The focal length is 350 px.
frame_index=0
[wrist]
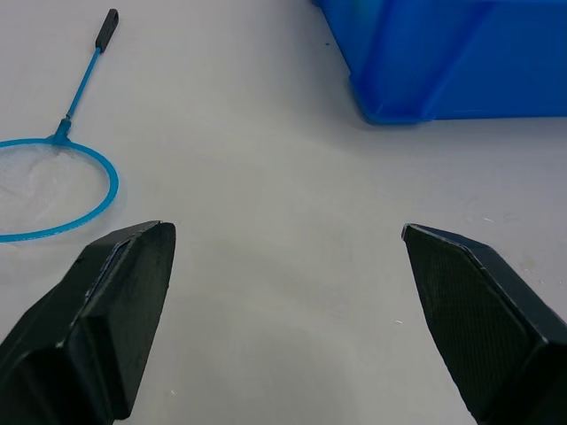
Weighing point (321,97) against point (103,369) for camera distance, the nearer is point (103,369).
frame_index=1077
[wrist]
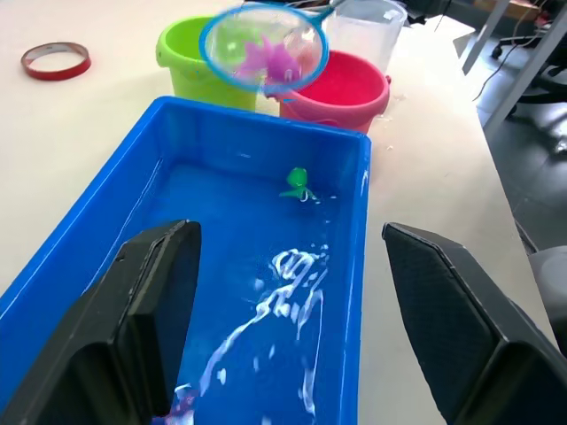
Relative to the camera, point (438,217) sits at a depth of 0.35 m.
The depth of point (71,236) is 0.21 m.
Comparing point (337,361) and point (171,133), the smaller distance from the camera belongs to point (337,361).
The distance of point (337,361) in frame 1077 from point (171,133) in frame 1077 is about 0.23 m.
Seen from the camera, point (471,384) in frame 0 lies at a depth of 0.07 m.
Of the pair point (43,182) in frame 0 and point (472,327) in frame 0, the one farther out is point (43,182) in frame 0.
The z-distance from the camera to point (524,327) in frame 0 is 0.06 m.
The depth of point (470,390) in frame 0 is 0.07 m.
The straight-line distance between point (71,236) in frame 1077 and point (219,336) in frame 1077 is 0.11 m.
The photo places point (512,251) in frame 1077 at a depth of 0.34 m.
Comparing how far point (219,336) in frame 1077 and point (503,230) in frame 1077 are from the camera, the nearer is point (219,336) in frame 1077.
